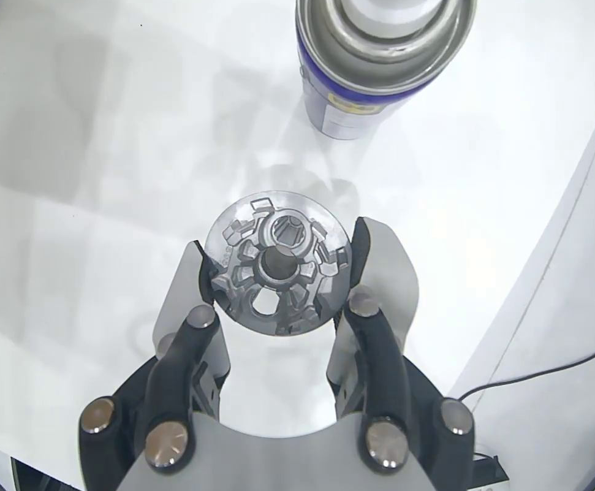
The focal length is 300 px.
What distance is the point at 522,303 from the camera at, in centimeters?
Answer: approximately 77cm
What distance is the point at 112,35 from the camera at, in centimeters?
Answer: approximately 16cm
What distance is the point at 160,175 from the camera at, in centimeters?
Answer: approximately 18cm
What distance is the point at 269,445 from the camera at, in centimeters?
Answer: approximately 6cm
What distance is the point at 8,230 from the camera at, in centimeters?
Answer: approximately 20cm
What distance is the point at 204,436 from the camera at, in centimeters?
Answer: approximately 7cm
